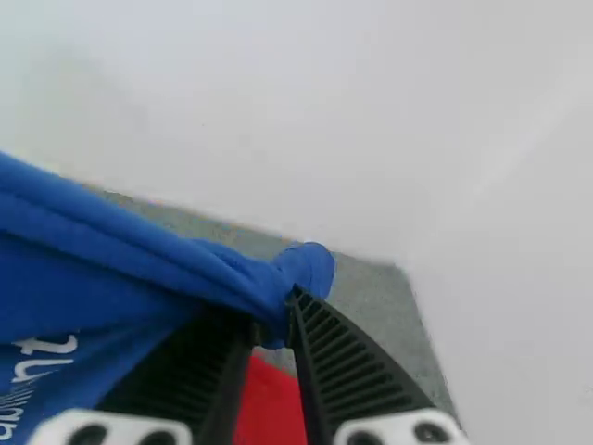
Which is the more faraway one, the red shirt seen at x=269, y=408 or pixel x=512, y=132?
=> pixel x=512, y=132
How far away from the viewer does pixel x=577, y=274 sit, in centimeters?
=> 47.4
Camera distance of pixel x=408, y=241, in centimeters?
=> 69.8
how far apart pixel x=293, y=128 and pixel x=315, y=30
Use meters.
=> 0.120
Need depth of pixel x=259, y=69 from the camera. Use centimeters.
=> 46.7
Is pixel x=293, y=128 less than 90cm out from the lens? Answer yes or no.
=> yes
